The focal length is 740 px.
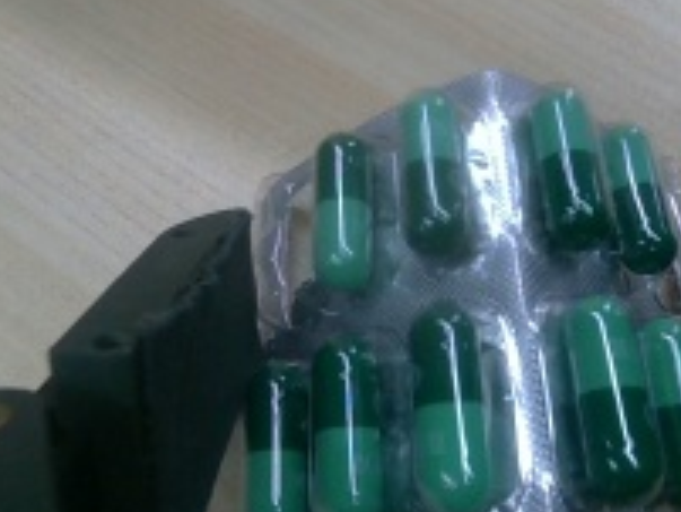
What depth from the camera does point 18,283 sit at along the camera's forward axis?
0.117 m

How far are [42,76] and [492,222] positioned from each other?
87 millimetres

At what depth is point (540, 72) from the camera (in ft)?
0.403

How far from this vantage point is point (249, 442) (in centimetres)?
8.1

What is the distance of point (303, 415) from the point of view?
82mm

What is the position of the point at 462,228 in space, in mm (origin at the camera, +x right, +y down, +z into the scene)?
(14, -3, 85)

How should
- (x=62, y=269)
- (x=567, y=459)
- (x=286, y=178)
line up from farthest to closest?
(x=62, y=269) > (x=286, y=178) > (x=567, y=459)

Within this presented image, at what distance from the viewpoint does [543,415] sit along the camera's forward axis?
7.6 centimetres

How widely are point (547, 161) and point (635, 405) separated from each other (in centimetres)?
3.2

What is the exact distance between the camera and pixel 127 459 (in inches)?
2.64

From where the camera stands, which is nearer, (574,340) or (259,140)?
(574,340)

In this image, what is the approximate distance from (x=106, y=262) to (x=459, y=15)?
2.88 inches

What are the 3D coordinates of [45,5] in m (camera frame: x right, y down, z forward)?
(-0.054, -0.047, 0.140)

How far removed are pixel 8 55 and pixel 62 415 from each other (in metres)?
0.092

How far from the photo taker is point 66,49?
0.442 ft

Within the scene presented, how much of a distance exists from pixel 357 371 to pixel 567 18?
8.3 centimetres

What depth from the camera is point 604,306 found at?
77mm

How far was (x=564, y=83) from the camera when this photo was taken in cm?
12.2

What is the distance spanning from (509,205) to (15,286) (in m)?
0.075

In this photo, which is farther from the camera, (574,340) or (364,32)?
(364,32)

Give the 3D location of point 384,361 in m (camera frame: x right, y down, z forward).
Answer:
(0.005, 0.011, 0.082)

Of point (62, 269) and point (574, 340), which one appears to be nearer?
point (574, 340)

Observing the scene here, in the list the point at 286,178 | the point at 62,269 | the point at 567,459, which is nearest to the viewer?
the point at 567,459
